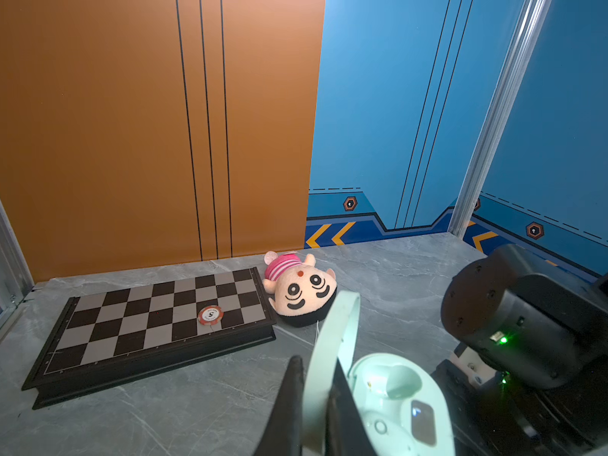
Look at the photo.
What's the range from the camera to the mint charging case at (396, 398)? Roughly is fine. 10 centimeters
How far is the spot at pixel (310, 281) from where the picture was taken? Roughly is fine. 45 centimeters
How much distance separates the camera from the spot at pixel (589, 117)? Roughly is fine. 58 centimeters
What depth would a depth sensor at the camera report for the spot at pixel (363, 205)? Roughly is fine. 76 centimeters
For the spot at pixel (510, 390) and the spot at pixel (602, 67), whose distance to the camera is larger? The spot at pixel (602, 67)
